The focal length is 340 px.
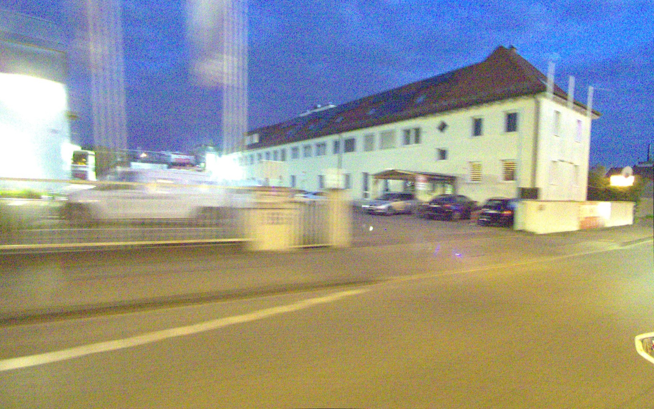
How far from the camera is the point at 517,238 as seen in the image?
12781 mm

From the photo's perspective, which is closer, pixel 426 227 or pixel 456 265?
pixel 456 265

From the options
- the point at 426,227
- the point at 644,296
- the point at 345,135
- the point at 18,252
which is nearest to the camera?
the point at 644,296

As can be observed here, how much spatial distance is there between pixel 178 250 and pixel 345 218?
13.5 ft

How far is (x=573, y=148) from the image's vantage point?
905 inches

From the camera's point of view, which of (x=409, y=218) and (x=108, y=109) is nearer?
(x=108, y=109)

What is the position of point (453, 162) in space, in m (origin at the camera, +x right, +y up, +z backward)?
(8.94, 3.06, -24.10)

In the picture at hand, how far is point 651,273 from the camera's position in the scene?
307 inches

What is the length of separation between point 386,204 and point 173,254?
16.2 meters

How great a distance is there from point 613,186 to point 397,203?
16.9 m

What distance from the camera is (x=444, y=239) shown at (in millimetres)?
11345

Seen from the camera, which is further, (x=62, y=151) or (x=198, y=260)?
(x=62, y=151)

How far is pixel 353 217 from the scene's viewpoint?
749 inches

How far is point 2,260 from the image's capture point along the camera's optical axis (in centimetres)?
575

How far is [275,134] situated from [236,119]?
4330 cm

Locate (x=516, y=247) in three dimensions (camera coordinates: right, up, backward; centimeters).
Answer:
(610, -126, -1093)

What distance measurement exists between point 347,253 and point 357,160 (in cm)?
2461

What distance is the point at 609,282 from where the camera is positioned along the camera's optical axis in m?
6.79

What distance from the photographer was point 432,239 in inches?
435

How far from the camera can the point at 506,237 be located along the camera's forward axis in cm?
1285

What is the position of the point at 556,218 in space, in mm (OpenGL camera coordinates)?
(10618, -536, -15660)

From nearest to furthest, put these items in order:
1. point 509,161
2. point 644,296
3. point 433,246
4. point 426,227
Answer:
point 644,296
point 433,246
point 426,227
point 509,161

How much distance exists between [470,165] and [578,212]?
24.5ft
